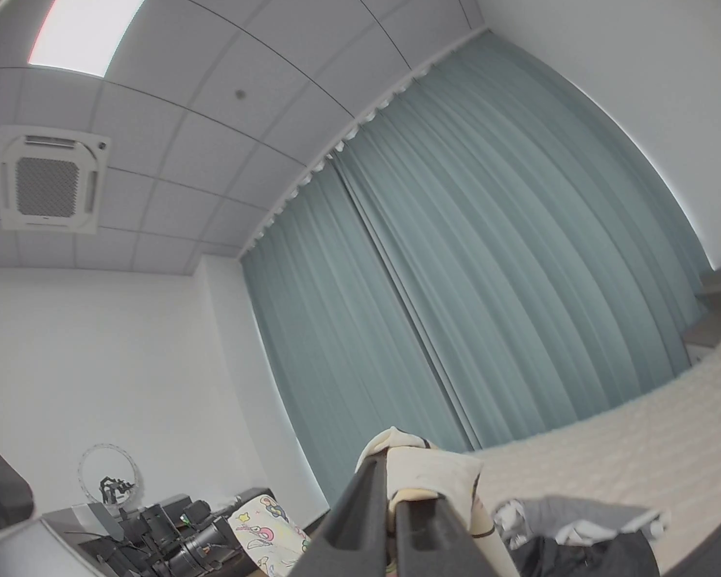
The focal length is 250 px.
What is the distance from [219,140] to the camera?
1.627 meters

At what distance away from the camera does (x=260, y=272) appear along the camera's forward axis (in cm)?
260.9

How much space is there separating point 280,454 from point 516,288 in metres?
2.272

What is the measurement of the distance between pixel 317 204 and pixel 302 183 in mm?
329

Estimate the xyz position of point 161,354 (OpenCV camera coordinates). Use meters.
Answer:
(-1.908, 0.561, 1.988)

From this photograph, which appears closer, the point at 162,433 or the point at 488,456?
the point at 488,456

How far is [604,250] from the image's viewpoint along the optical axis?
3.135ft

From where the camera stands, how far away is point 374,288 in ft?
5.720

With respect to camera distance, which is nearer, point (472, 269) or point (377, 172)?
point (472, 269)

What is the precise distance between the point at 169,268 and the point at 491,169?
3142 mm

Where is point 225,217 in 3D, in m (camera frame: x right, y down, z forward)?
(-1.315, -0.708, 2.293)

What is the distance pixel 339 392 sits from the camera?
1.862 m

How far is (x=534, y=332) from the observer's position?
114.1 centimetres

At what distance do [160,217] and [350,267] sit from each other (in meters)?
1.771

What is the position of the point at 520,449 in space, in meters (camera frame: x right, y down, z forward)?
(0.745, 0.739, 0.887)

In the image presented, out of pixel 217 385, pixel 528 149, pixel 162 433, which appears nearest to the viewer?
pixel 528 149

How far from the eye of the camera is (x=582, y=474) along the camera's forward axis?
486mm

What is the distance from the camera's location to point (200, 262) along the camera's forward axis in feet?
8.449

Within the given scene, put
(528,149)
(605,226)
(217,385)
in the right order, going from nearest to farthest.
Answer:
(605,226) → (528,149) → (217,385)

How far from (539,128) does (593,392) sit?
61.00 inches

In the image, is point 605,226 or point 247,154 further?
point 247,154

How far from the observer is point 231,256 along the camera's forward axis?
2809mm

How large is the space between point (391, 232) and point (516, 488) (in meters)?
1.577
